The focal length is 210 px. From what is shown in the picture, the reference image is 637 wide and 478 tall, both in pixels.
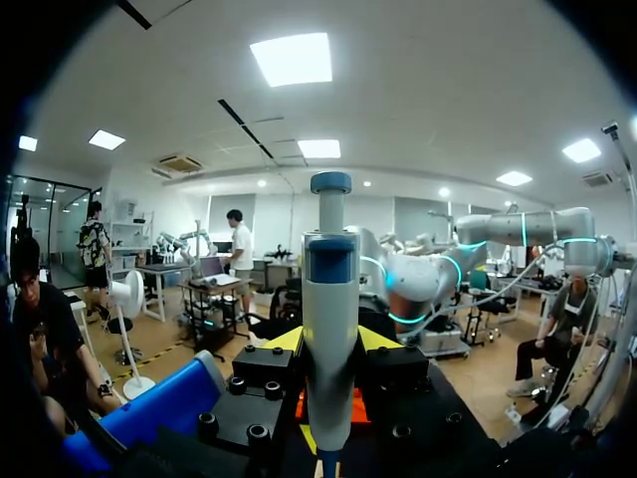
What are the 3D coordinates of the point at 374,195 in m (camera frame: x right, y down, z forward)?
(1.182, -1.359, 5.180)

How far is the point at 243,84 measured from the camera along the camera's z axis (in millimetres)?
1394

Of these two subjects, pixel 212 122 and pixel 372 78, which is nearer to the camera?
pixel 372 78

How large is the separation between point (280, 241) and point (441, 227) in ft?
14.020

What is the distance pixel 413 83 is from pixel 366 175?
8.304 feet

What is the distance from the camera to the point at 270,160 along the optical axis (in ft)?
11.357

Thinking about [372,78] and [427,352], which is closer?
[372,78]

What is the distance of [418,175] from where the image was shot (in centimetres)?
356.9

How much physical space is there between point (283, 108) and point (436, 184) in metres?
3.371

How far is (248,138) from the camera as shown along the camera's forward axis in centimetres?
256.5

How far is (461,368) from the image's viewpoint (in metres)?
1.569

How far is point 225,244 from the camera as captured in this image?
199.71 inches

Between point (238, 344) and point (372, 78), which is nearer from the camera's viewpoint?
point (372, 78)

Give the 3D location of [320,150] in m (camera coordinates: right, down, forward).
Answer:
(-0.111, -1.496, 2.978)

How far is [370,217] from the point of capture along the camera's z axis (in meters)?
5.176

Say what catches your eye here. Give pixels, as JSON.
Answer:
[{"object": "pipette", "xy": [328, 319]}]

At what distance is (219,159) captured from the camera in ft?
10.579

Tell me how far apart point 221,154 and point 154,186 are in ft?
7.777
